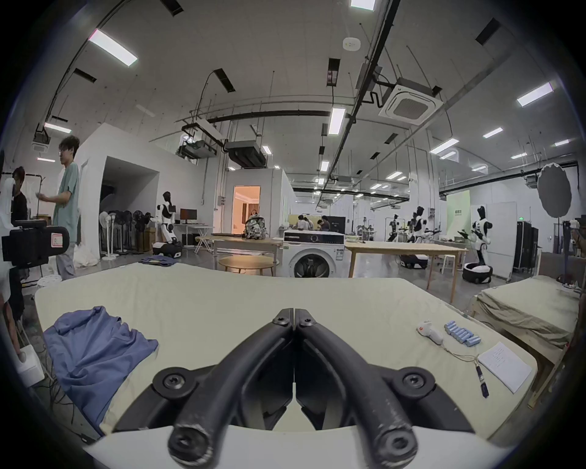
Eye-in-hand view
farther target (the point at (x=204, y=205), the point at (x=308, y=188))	The point at (x=308, y=188).
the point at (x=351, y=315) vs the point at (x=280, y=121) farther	The point at (x=280, y=121).
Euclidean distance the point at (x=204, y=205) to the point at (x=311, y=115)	16 feet.
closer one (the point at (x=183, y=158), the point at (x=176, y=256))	The point at (x=176, y=256).
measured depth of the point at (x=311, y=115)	12 feet.
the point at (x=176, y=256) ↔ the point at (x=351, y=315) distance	13 feet.
